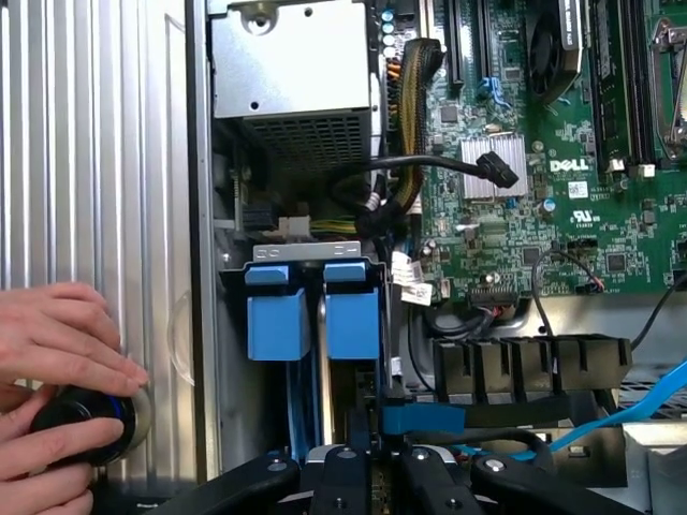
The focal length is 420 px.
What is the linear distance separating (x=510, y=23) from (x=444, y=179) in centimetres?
12.7

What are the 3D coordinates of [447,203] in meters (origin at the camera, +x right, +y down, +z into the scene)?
(0.076, -0.043, 0.308)

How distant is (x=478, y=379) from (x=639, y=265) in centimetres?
16.5

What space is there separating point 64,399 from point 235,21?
0.893 feet

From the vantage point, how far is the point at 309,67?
16.8 centimetres

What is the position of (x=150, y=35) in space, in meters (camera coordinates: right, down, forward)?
(-0.163, -0.193, 0.355)

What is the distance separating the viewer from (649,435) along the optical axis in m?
0.216

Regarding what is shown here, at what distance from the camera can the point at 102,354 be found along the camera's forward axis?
304 millimetres

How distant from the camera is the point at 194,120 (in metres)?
0.167

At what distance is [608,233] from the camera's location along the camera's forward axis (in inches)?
11.77

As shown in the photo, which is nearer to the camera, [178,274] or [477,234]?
[477,234]

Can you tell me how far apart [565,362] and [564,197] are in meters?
0.132

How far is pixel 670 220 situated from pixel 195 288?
32.1cm

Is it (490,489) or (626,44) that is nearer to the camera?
(490,489)

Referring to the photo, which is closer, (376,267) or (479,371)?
(376,267)

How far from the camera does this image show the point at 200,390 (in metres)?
0.161

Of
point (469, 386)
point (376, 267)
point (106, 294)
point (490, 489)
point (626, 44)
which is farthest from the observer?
point (106, 294)

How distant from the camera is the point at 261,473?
0.336 feet

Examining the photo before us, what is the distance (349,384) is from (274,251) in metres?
0.064

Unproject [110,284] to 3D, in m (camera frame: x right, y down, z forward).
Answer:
(-0.193, 0.019, 0.348)

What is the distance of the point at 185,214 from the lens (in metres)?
0.348

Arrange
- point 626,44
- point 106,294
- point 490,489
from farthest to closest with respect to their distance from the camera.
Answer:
point 106,294, point 626,44, point 490,489

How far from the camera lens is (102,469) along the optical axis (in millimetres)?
340
